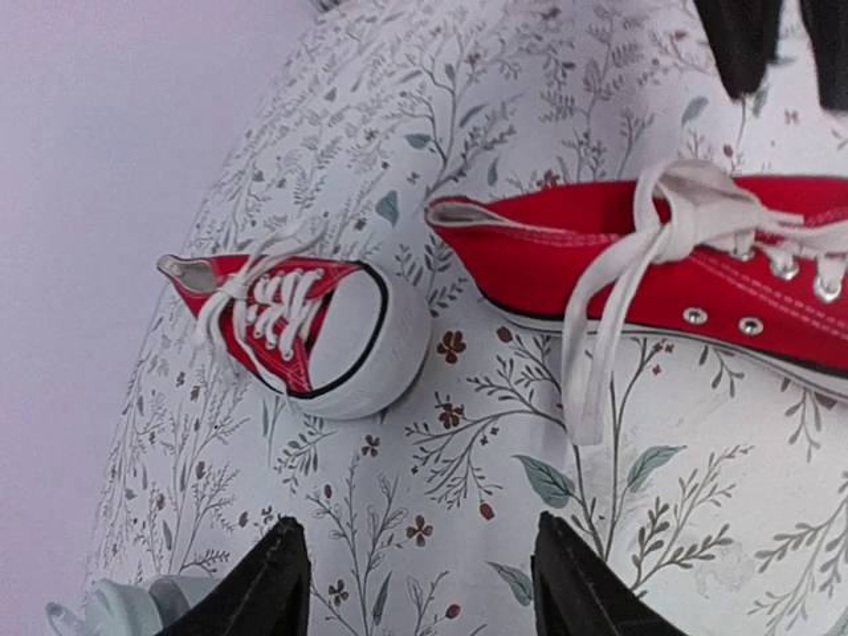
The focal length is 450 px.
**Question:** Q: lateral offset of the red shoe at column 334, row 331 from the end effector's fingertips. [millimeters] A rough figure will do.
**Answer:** left 42 millimeters

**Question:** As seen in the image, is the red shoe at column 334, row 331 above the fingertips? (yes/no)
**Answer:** yes

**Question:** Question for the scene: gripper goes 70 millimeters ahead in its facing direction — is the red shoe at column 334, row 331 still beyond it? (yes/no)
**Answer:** yes

